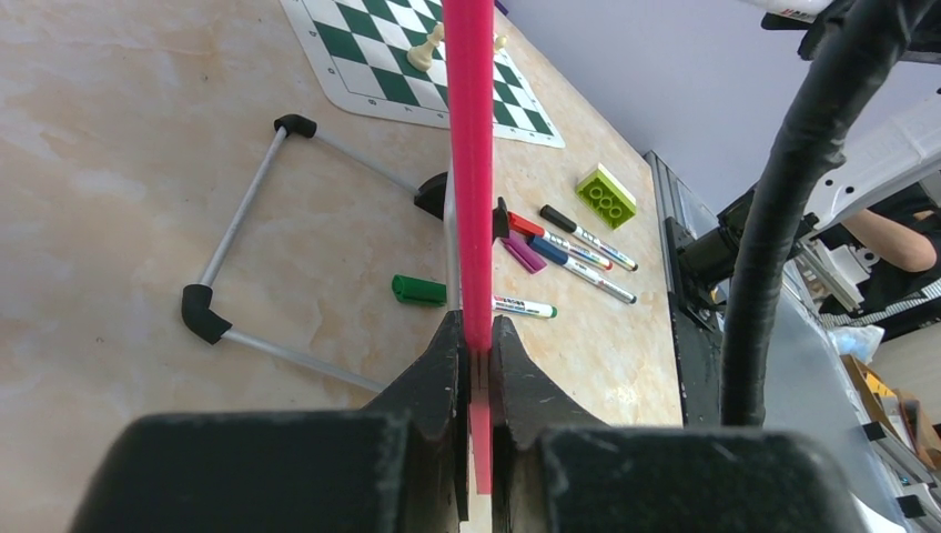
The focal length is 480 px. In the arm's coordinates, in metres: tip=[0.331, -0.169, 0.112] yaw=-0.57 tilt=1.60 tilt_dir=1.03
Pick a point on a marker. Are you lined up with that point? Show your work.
Marker: pixel (563, 222)
Spot straight below the gripper: (340, 438)
Offset right in the picture ≈ 0.172 m
Offset up in the picture ≈ 0.253 m
Picture right, in the arm's axes = (cos(yaw), sin(yaw)) = (cos(-0.57), sin(-0.57)) = (0.842, -0.540)
Picture up, in the arm's axes = (-sin(yaw), cos(yaw)) = (0.540, 0.842)
Move = offset right × picture right + offset up × picture up = 0.172 × (0.842, -0.540) + 0.253 × (0.540, 0.842) = (0.281, 0.120) m
Target = tip + move = (0.331, -0.169) + (0.281, 0.120) = (0.612, -0.049) m
Length of the move = √(0.281² + 0.120²) = 0.306 m
Lined up (within 0.02 m)? 0.306 ≥ 0.02, so no
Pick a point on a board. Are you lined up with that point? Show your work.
Board: pixel (357, 33)
Spot straight below the gripper: (340, 438)
Offset right in the picture ≈ -0.060 m (as if seen from straight overhead; perspective puts the point's pixel right of the landing spot)
Offset up in the picture ≈ 0.331 m
Picture right, in the arm's axes = (cos(yaw), sin(yaw)) = (cos(-0.57), sin(-0.57)) = (0.842, -0.540)
Picture up, in the arm's axes = (-sin(yaw), cos(yaw)) = (0.540, 0.842)
Move = offset right × picture right + offset up × picture up = -0.060 × (0.842, -0.540) + 0.331 × (0.540, 0.842) = (0.128, 0.311) m
Target = tip + move = (0.331, -0.169) + (0.128, 0.311) = (0.459, 0.142) m
Length of the move = √(0.128² + 0.311²) = 0.336 m
Lined up (within 0.02 m)? 0.336 ≥ 0.02, so no
